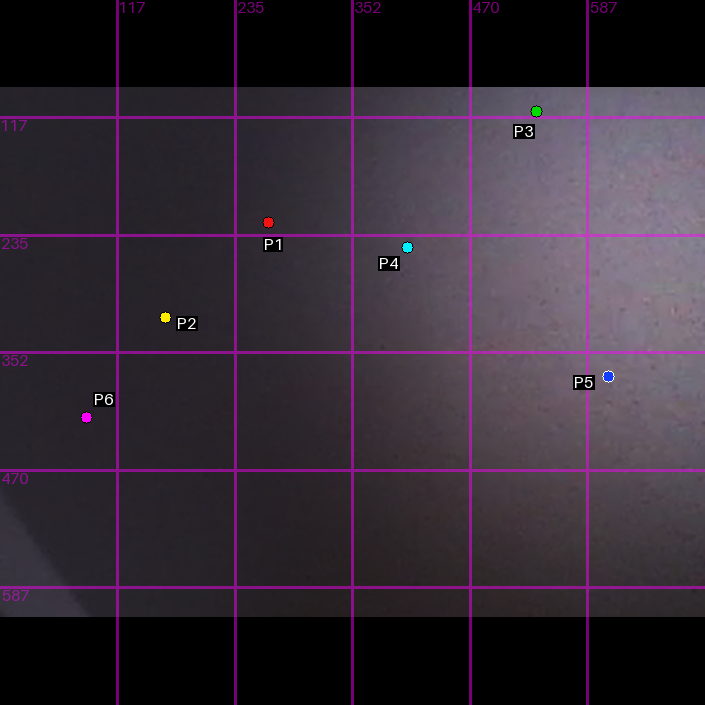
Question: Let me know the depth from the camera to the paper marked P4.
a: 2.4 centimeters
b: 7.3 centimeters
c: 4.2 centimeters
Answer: b

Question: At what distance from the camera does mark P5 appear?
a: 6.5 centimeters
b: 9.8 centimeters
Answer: a

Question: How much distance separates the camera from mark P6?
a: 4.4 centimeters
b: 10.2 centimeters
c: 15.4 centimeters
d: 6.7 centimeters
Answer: b

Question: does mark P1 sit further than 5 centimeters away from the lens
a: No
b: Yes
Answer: b

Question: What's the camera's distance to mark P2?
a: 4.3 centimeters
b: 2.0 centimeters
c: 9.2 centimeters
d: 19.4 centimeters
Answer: c

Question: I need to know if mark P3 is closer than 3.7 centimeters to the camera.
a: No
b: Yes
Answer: a

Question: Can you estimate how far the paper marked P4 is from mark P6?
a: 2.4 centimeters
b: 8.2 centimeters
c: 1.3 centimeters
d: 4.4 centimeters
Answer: d

